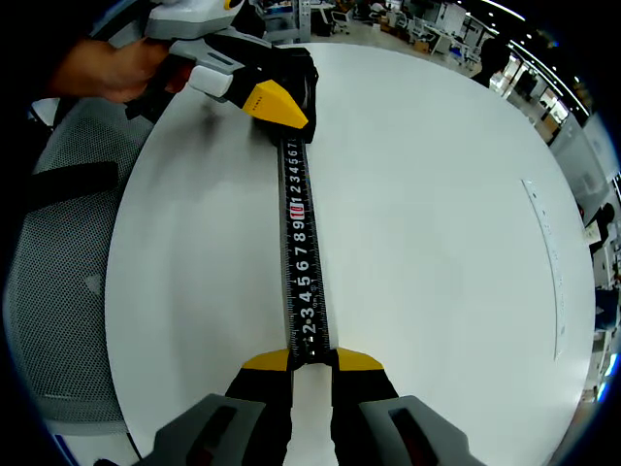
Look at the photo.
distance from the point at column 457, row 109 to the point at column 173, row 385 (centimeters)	52.6
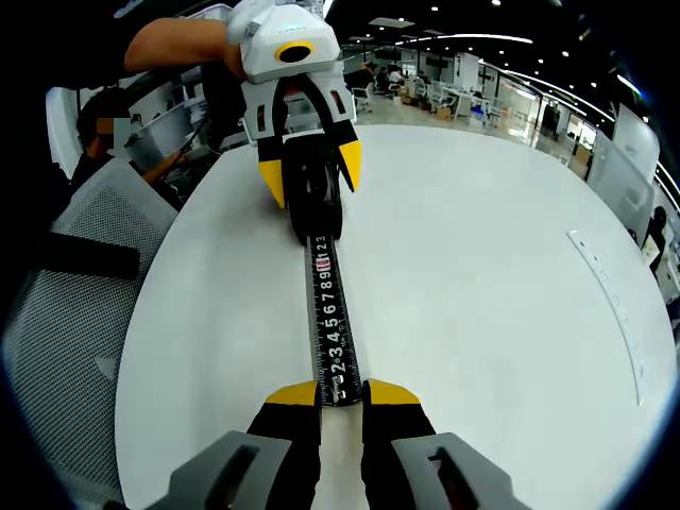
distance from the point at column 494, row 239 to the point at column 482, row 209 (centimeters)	5.5
